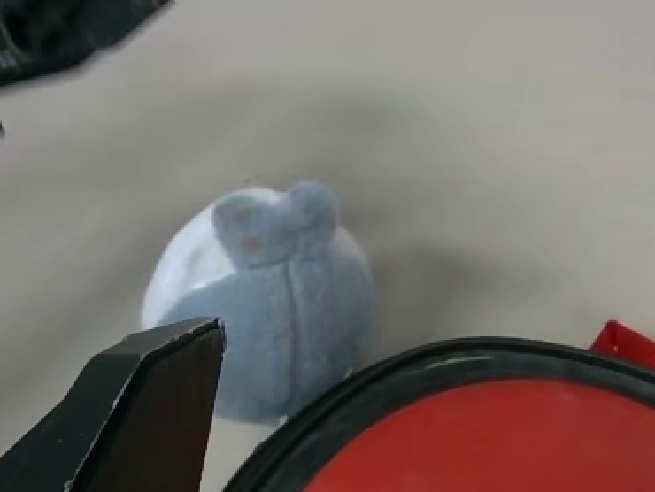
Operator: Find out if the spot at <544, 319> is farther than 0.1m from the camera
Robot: Yes
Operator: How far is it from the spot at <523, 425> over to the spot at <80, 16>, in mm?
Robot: 169mm
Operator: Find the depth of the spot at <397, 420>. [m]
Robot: 0.20m
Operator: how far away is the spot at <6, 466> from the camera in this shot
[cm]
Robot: 6cm
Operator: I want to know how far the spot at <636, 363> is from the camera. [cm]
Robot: 18cm
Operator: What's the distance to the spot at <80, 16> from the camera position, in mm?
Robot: 202mm
